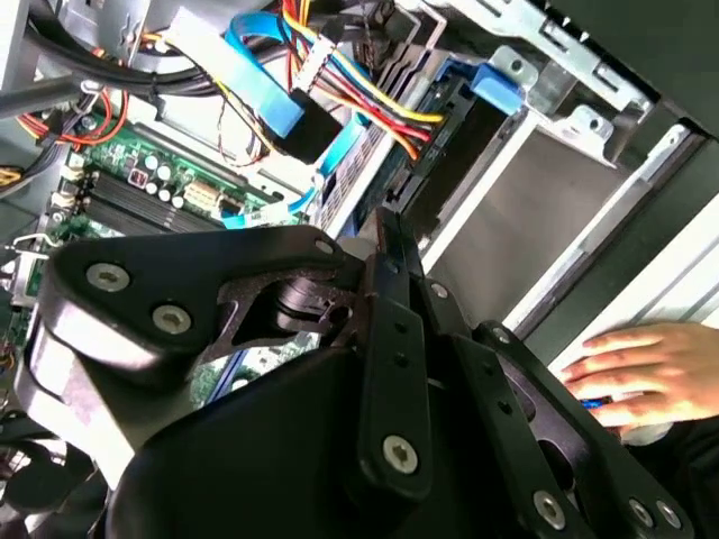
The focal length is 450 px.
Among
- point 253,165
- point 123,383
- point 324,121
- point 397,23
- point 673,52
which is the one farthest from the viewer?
point 253,165

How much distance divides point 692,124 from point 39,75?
283 mm

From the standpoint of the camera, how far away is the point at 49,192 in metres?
0.31

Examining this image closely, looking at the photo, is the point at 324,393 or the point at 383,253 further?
the point at 383,253

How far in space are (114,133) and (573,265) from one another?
262 millimetres

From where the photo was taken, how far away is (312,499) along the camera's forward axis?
0.200 feet

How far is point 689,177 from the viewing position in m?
0.15

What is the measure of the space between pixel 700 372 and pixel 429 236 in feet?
1.16

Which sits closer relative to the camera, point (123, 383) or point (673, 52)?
point (123, 383)

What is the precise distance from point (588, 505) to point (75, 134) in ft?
1.03

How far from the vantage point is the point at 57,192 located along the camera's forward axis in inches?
11.10

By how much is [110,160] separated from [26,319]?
0.508ft

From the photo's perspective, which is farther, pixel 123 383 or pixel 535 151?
pixel 535 151

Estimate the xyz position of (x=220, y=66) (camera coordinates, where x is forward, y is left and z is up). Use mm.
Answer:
(101, 32, 46)

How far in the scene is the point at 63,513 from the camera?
0.29 metres

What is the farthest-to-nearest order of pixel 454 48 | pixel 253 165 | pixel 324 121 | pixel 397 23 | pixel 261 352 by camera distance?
pixel 261 352, pixel 253 165, pixel 397 23, pixel 454 48, pixel 324 121

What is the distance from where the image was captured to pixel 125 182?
0.965 ft

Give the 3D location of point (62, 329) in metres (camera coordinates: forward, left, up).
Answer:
(0.067, 0.045, -0.010)

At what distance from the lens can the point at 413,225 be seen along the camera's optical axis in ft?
0.57

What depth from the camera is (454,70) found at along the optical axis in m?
0.16

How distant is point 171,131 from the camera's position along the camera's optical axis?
293 millimetres

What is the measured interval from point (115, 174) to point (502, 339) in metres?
0.28

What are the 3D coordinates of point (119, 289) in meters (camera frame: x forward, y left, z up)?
(0.071, 0.038, -0.004)
